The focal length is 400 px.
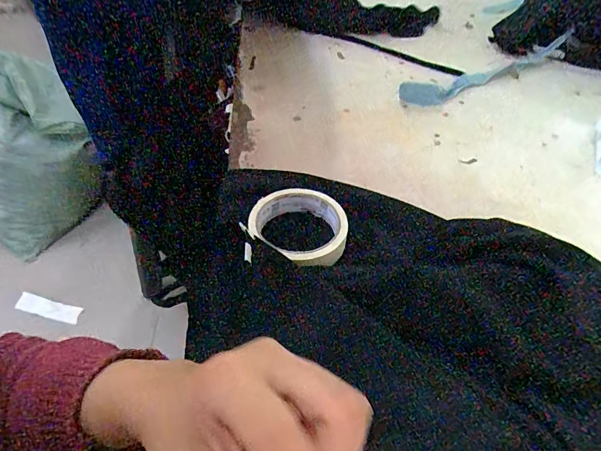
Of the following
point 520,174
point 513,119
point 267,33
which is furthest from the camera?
point 267,33

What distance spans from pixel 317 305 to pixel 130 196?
97.9 centimetres

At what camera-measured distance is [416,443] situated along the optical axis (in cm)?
32.2

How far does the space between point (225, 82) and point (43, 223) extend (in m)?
0.923

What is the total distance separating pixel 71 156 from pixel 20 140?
0.171m

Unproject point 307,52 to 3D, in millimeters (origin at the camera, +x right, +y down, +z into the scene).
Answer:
(12, -309, 710)

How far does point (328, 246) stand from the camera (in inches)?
14.10

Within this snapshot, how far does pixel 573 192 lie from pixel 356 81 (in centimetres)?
33.4

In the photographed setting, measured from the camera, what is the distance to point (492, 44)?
2.428 ft

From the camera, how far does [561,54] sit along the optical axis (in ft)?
2.280

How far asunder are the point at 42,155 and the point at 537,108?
1280 millimetres

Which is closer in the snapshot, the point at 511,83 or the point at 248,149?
the point at 248,149

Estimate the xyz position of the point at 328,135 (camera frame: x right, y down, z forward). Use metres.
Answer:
(0.038, -0.120, 0.530)

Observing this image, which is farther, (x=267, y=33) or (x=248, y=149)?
(x=267, y=33)

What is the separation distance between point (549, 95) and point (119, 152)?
3.268 feet

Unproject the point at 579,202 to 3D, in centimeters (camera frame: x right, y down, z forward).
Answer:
(32.4, -2.7, 46.2)

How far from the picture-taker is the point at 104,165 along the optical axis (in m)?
1.159

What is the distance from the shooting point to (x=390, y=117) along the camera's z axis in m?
0.563

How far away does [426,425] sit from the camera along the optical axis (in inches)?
12.89

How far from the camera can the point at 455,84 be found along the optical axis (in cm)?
61.5

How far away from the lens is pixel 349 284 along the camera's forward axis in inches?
14.24

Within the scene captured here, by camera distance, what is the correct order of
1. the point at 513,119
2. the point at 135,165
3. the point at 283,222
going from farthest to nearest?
the point at 135,165
the point at 513,119
the point at 283,222
